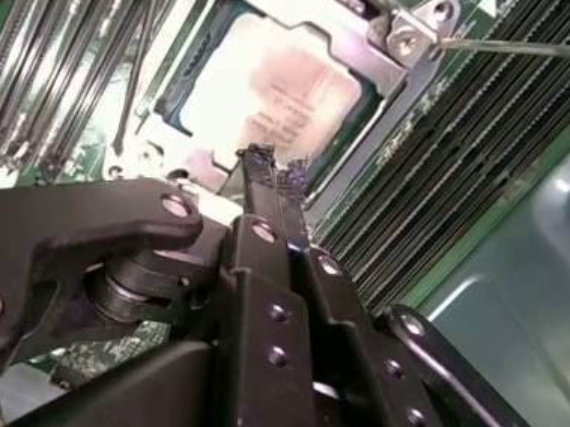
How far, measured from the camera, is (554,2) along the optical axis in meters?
0.177

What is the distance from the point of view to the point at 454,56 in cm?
18.3

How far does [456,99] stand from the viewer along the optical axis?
18.8 cm

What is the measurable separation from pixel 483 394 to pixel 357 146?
9.6 cm

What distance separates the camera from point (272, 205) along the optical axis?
143 millimetres

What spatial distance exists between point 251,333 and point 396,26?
0.386 ft

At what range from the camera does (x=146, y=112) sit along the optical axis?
178 millimetres

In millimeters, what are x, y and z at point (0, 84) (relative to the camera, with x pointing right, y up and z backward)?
(-85, 39, -170)

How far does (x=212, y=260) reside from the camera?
0.377 feet

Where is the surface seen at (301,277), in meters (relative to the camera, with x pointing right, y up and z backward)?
(0.003, -0.013, -0.122)

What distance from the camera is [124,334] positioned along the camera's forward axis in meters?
0.106

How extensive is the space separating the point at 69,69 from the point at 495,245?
0.488ft

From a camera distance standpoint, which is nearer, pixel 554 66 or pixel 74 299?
pixel 74 299

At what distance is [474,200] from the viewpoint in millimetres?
205

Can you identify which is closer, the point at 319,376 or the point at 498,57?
the point at 319,376

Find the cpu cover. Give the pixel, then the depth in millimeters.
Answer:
(190, 27), 170 millimeters

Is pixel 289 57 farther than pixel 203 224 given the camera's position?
Yes

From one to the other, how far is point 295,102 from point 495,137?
6.5 cm
